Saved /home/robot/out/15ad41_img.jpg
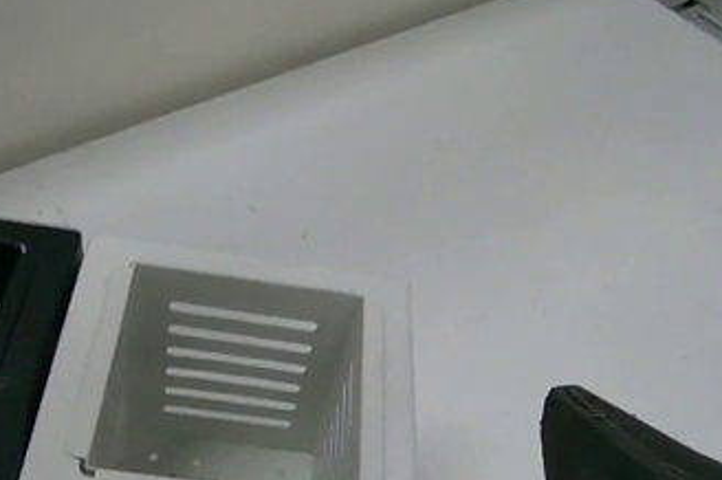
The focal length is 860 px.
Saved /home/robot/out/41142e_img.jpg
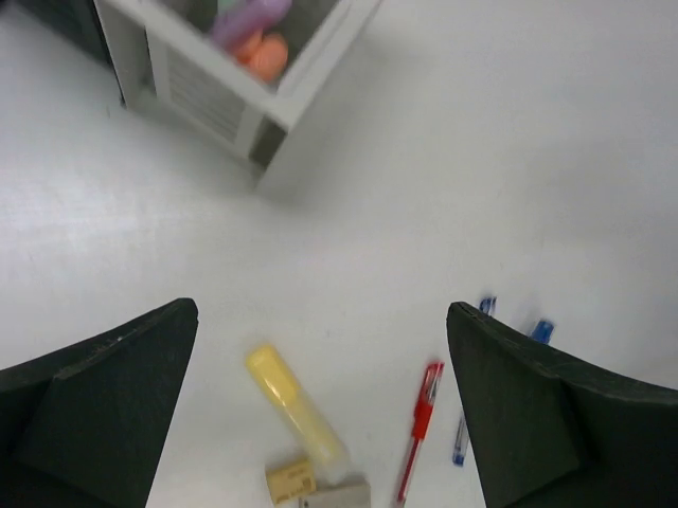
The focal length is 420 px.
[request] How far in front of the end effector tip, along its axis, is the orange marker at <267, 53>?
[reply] 12.5 cm
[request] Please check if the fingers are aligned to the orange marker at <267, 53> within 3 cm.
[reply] No
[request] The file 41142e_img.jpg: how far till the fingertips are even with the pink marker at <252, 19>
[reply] 13.6 cm
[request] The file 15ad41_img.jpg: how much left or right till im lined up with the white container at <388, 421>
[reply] 2.8 cm right
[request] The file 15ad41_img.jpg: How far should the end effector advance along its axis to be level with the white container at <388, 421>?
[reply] 5.0 cm
